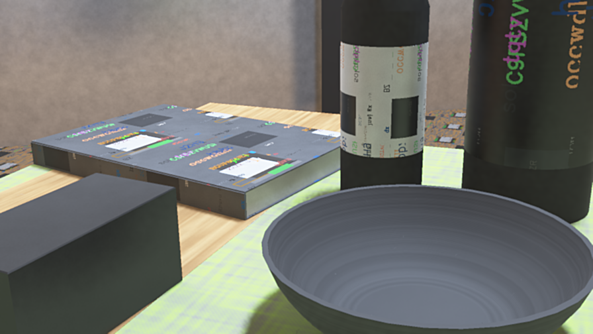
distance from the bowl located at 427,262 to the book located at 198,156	8.9 inches
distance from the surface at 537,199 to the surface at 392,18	5.9 inches
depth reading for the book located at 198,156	21.2 inches
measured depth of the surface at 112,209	13.4 inches
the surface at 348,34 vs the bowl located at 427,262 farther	The surface at 348,34
